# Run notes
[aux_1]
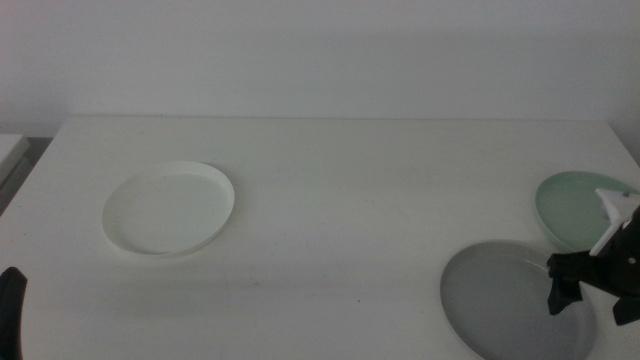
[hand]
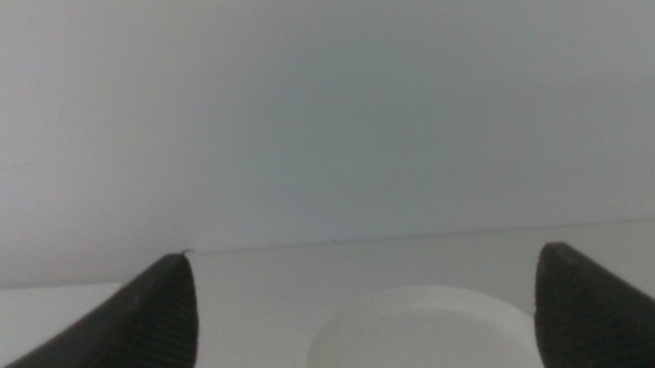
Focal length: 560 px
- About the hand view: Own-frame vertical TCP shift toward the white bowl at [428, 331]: down
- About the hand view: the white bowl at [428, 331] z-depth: 18.6 inches
